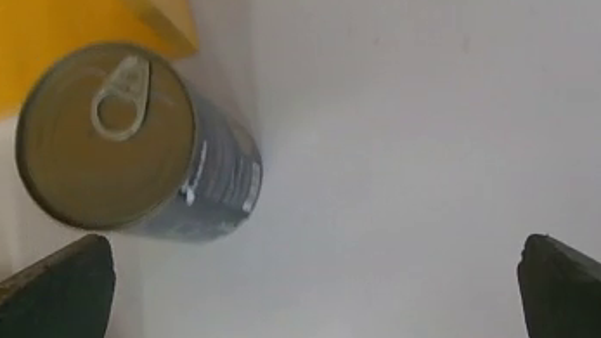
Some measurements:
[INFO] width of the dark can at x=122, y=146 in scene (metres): 0.067
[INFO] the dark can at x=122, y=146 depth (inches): 10.1
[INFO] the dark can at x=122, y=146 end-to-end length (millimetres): 112
